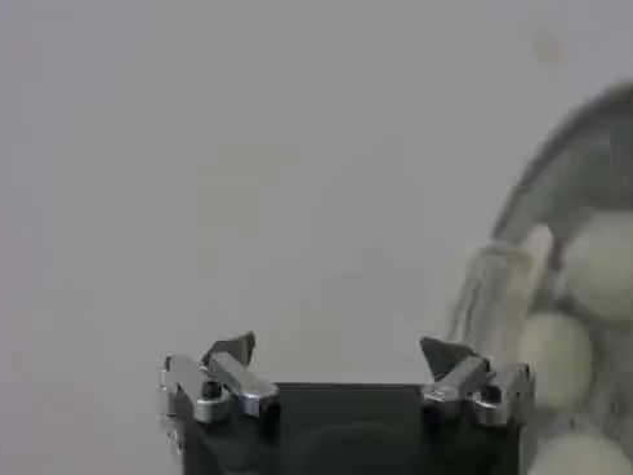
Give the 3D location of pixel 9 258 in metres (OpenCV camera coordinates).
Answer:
(-0.388, 0.027, 0.536)

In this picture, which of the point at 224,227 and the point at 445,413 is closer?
the point at 445,413

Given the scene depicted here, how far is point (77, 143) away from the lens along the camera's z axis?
1.720 ft

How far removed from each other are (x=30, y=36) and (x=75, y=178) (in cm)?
18.2

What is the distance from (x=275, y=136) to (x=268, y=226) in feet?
0.357

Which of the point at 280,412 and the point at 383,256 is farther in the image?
the point at 383,256

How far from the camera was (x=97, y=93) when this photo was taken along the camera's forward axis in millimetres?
520

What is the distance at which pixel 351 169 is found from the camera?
1.673 feet

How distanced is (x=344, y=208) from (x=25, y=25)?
452mm

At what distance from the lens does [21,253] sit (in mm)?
535

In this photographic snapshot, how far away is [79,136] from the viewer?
0.524 m

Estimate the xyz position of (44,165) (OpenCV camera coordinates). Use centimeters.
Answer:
(-33.9, -8.9, 52.8)

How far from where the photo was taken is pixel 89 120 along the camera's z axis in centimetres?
52.2

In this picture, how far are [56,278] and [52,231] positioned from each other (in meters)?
0.059

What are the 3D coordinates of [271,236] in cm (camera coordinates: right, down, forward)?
(-5.5, -0.1, 51.8)

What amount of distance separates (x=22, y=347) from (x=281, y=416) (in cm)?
56.0

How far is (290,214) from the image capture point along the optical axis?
20.32 inches

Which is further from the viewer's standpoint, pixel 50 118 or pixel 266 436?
pixel 50 118

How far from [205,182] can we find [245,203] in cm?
5.5

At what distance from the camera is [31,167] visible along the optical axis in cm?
52.9

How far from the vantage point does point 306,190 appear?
1.686ft
